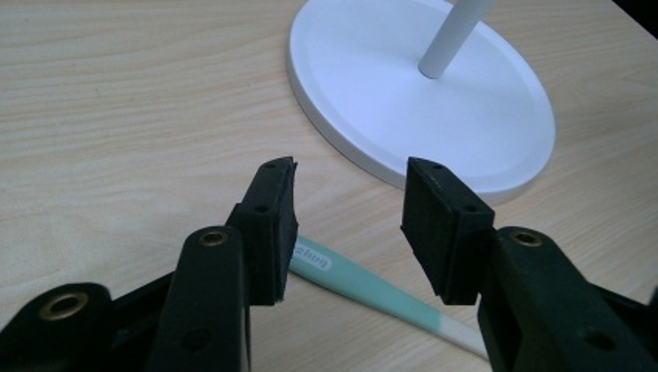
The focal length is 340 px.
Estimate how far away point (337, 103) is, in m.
0.207
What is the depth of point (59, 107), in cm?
17.2
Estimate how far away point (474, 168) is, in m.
0.209
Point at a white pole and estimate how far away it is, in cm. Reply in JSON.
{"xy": [446, 51], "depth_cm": 22.6}
